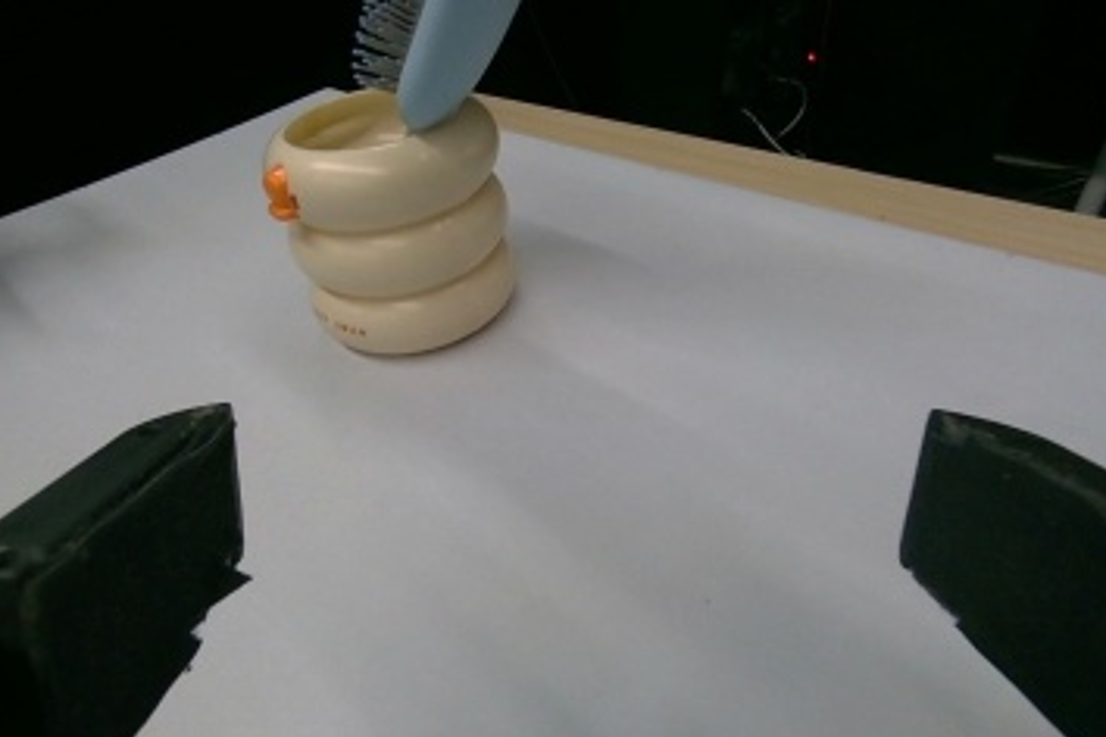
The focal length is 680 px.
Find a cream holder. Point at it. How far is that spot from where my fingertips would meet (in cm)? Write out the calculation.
Where the fingertips would meet: pixel (555, 427), depth ≈ 11.2 cm
Cream holder: pixel (388, 198), depth ≈ 26.5 cm
Forward = object depth − fingertip depth = 26.5 − 11.2 = 15.3 cm
Right of the fingertips ≈ -5.3 cm
Down from the fingertips ≈ -7.8 cm
Straight-line distance = √(forward² + right² + down²) = √(15.3² + (-5.3)² + (-7.8)²) = 18.0 cm
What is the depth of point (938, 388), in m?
0.257
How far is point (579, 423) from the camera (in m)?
0.270
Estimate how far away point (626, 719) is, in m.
0.180
